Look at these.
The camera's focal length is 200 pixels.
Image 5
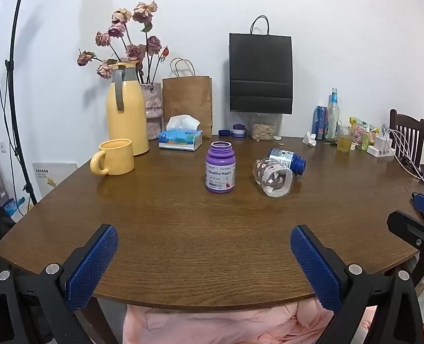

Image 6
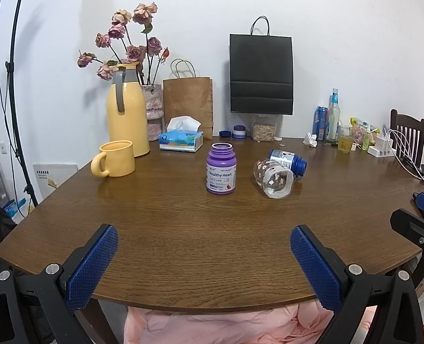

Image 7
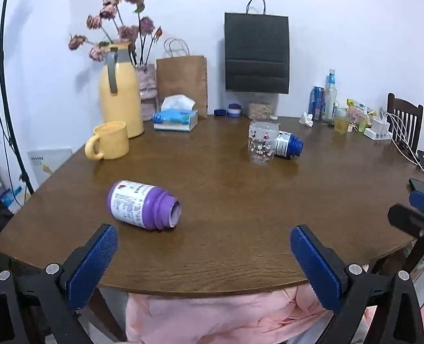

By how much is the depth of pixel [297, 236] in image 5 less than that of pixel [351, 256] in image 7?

5.1 inches

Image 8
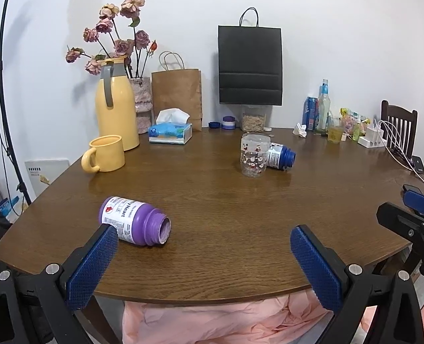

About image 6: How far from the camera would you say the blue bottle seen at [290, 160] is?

approx. 18.7 inches

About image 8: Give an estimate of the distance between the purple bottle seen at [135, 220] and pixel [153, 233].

approx. 1.2 inches

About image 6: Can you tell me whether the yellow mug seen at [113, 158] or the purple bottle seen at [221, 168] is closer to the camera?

the purple bottle

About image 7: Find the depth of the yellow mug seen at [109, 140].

approx. 18.0 inches

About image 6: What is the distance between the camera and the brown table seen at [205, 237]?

approx. 12.0 inches

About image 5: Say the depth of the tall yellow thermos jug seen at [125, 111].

approx. 22.2 inches

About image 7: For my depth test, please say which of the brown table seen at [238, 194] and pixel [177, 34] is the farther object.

pixel [177, 34]

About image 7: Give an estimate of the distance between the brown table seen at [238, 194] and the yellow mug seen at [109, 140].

approx. 13.3 inches

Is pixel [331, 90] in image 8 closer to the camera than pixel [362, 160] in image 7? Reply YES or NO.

NO

